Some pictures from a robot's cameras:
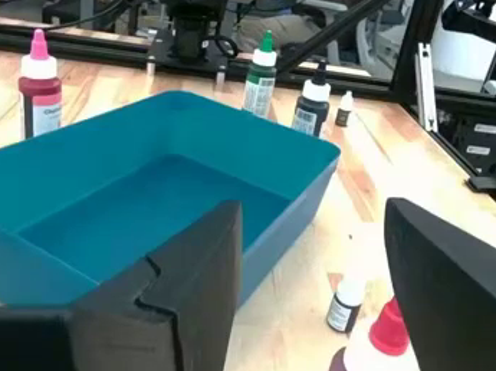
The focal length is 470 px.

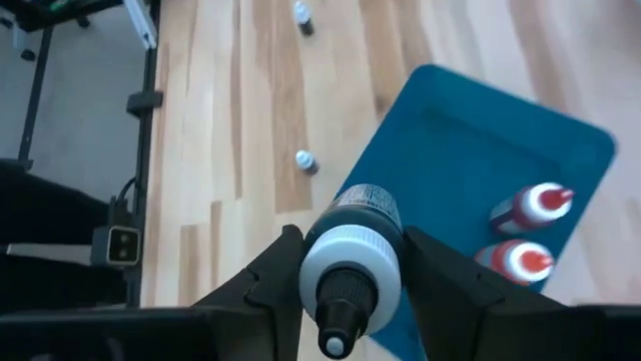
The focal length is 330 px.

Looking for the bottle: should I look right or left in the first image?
left
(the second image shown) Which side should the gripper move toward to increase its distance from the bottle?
left
